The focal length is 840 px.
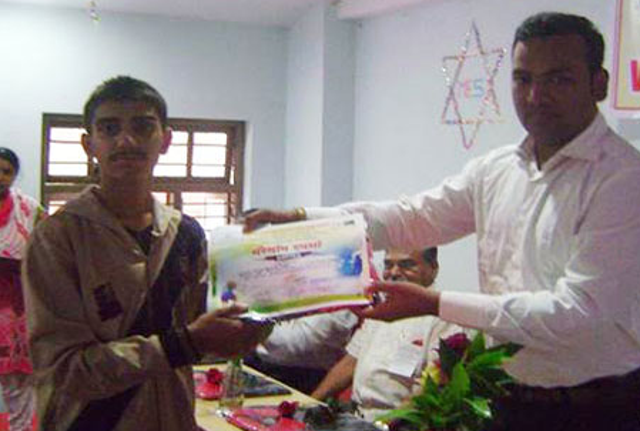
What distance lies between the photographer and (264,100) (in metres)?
5.72

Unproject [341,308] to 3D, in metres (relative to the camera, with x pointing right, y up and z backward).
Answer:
(0.05, -0.21, -1.94)

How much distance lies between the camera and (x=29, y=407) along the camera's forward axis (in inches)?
174

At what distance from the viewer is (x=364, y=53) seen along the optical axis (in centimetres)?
511

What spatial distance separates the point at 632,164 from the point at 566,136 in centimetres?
17

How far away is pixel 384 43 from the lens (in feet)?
16.1

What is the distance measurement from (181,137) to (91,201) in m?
3.90

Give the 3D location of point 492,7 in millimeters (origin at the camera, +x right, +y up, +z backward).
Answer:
(830, 998, -4073)

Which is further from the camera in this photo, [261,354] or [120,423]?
[261,354]

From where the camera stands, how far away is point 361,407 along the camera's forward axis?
3.20m

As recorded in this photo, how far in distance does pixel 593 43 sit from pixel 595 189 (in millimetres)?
356

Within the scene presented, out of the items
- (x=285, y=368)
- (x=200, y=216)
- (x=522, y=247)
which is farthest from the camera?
(x=200, y=216)

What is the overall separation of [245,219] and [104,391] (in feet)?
1.69

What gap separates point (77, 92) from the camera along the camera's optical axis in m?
5.16

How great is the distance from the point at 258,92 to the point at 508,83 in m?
2.19

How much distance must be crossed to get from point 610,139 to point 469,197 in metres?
0.44

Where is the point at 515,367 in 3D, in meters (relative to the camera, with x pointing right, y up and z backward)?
(0.48, -0.37, -2.09)

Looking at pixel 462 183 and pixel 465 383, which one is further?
pixel 462 183

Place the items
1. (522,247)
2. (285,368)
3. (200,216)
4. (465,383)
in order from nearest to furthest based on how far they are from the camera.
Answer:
1. (465,383)
2. (522,247)
3. (285,368)
4. (200,216)

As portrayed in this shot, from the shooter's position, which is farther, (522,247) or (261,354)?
(261,354)

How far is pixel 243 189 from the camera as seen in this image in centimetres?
583

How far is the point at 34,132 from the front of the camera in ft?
16.5

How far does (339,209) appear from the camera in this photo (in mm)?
2205
